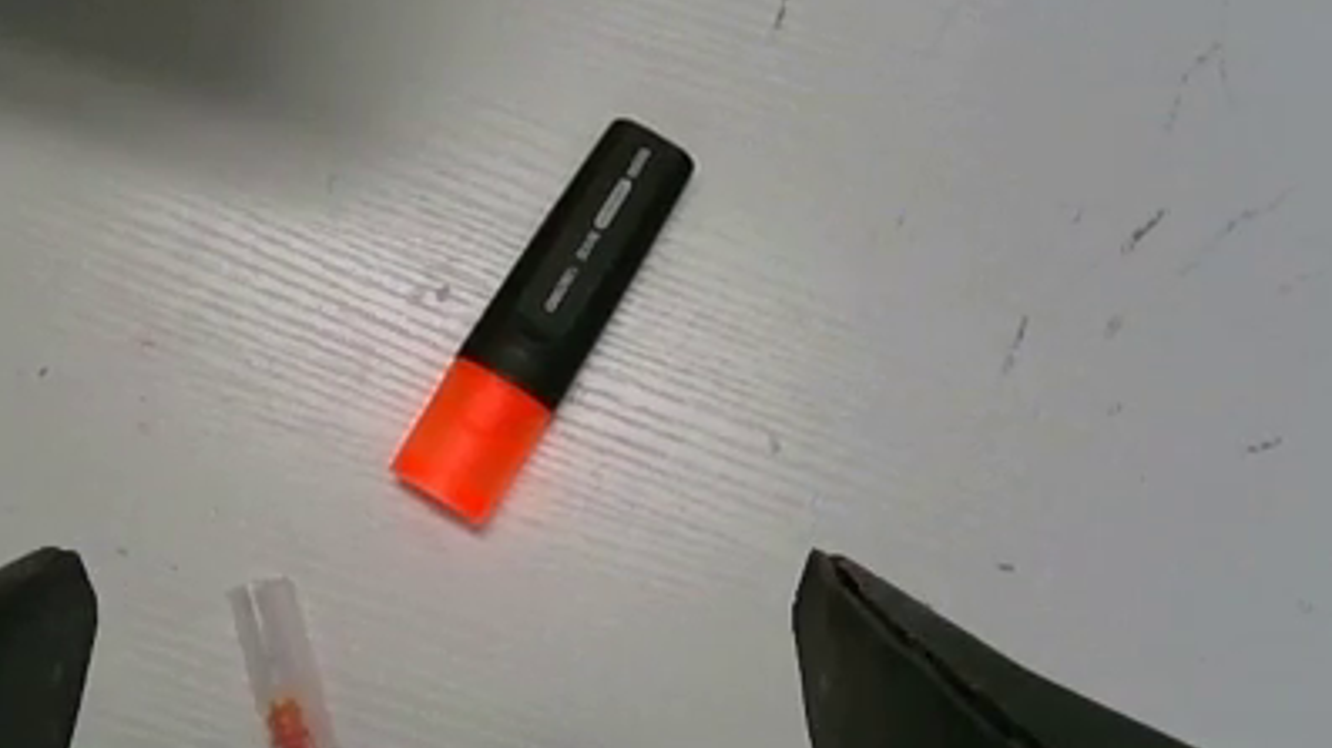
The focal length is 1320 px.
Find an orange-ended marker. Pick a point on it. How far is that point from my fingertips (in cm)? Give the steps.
Where the fingertips would meet: at (441, 582), depth ≈ 14.9 cm
Orange-ended marker: at (515, 367), depth ≈ 31.2 cm
Forward = object depth − fingertip depth = 31.2 − 14.9 = 16.3 cm
Right of the fingertips ≈ 1.0 cm
Down from the fingertips ≈ -3.3 cm
Distance = √(forward² + right² + down²) = √(16.3² + 1.0² + (-3.3)²) = 16.7 cm
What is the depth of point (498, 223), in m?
0.331
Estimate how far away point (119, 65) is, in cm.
33.9
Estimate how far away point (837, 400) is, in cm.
32.3
